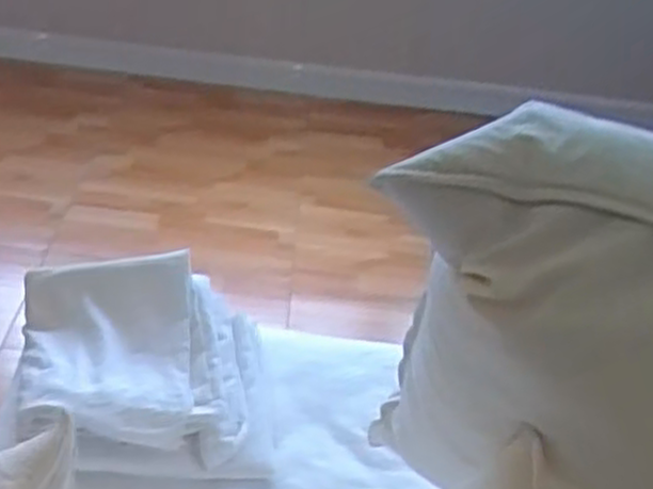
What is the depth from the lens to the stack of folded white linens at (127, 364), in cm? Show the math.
Opposite edges: (16, 390), (267, 389)
True span across the view: about 27.6 cm
Span in pixels = sqrt((267 - 16)^2 + (390 - 389)^2) = 251 px
Focal length: about 840 px
Depth = focal length * true span / span in pixels = 840 * 27.6 / 251 = 92.4 cm
